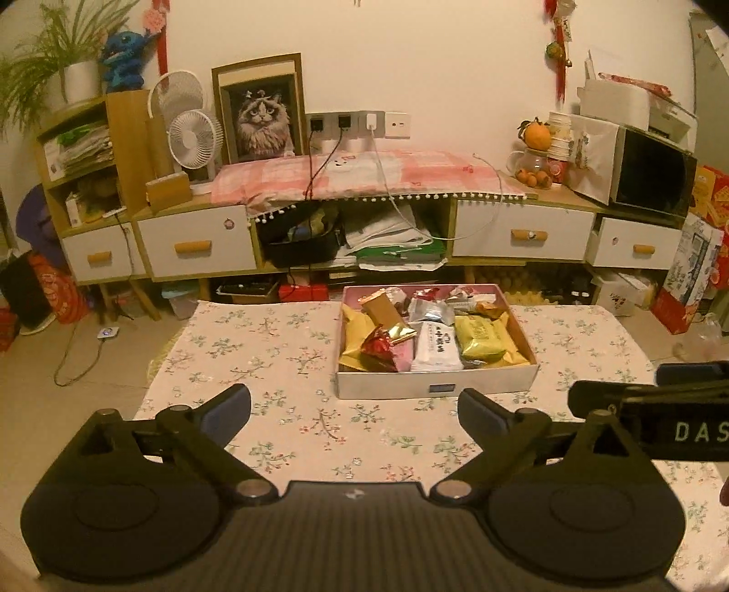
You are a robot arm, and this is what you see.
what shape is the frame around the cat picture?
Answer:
rectangular
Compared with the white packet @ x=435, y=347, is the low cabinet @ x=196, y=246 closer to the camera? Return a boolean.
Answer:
false
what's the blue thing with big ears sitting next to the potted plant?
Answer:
a stitch plush toy
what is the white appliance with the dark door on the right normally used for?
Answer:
it's used for heating up food.
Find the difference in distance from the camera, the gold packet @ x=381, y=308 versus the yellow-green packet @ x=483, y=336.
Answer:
0.079m farther.
